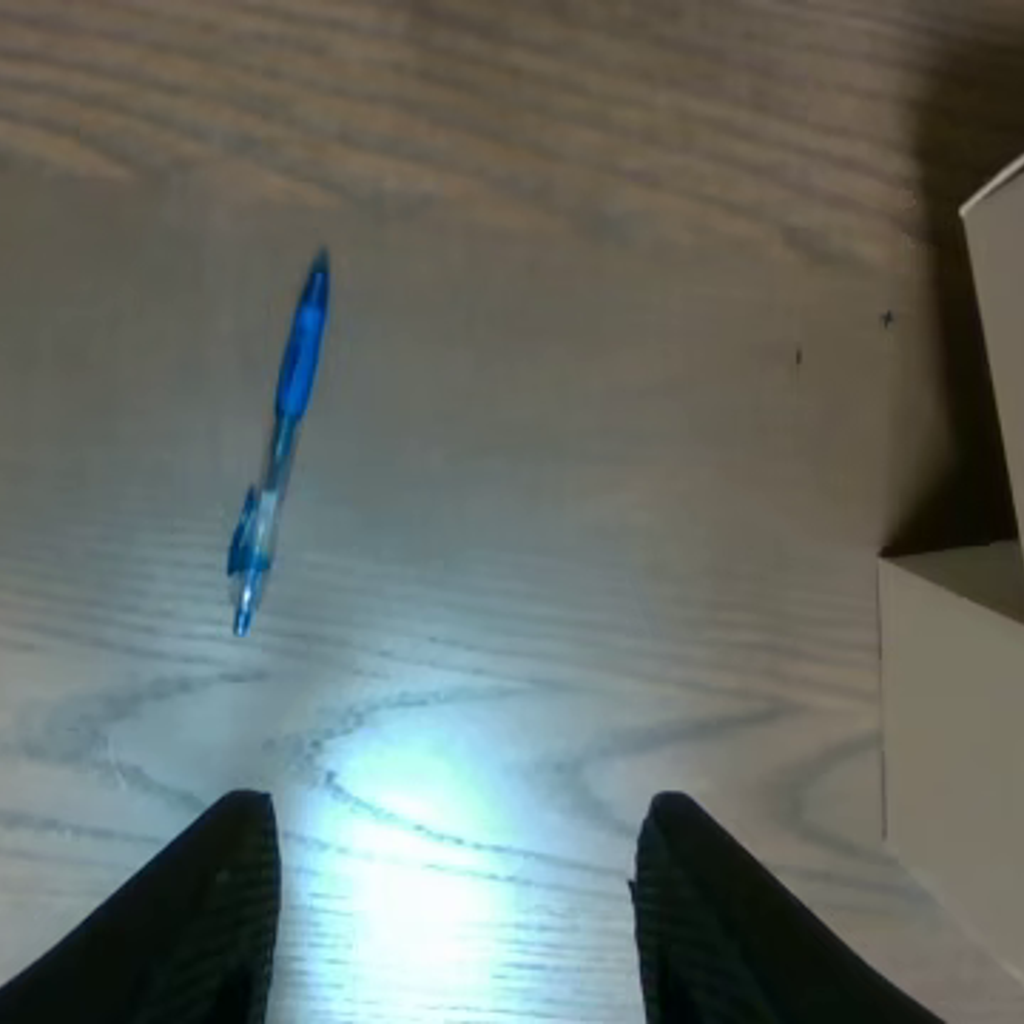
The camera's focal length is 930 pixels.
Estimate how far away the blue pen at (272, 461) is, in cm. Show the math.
Physical size ≈ 14.8 cm
Opposite edges: (233, 629), (322, 252)
Apparent size = √((322 - 233)² + (629 - 252)²) = 387 px
Depth = focal length × physical size / apparent size = 930 × 14.8 / 387 = 35.6 cm
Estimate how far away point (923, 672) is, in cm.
35.0
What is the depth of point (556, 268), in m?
0.347
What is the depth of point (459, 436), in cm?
35.7
